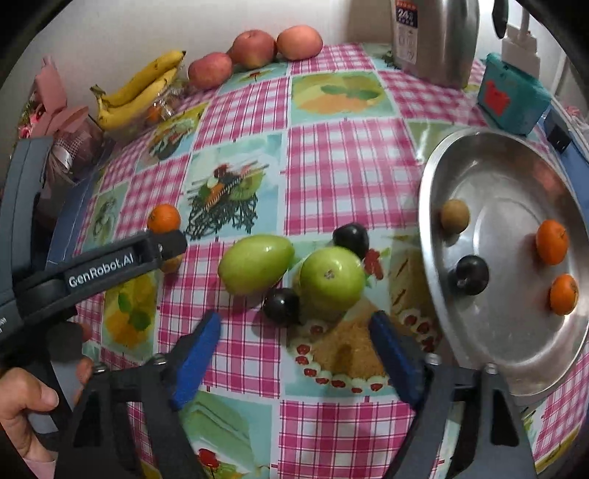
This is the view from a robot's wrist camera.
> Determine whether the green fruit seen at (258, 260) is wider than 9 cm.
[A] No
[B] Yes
[A] No
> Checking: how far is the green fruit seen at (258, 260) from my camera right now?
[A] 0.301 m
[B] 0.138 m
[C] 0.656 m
[B] 0.138 m
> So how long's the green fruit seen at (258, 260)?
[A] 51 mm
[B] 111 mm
[A] 51 mm
